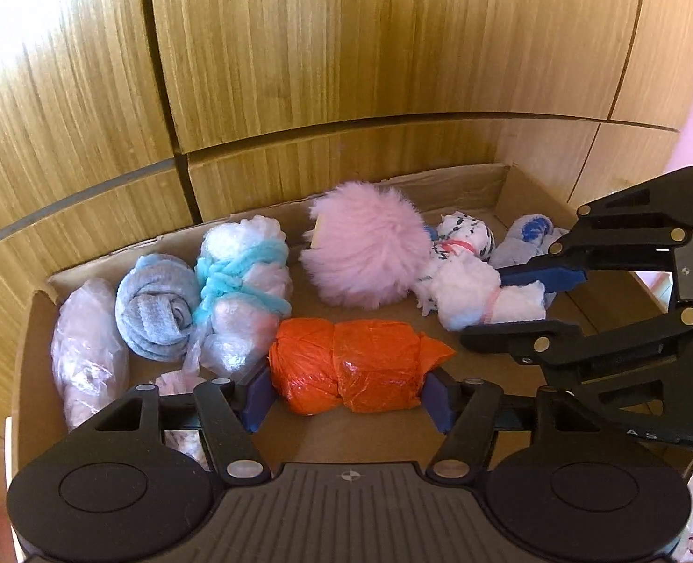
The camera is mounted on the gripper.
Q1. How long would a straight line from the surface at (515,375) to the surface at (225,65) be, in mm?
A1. Roughly 215 mm

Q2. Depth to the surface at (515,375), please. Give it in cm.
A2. Roughly 16.4 cm

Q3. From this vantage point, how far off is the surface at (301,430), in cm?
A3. Roughly 14.5 cm

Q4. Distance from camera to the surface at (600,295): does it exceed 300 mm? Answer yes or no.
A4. No

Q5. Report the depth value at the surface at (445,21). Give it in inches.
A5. Roughly 5.8 in

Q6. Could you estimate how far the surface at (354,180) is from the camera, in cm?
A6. Roughly 21.5 cm

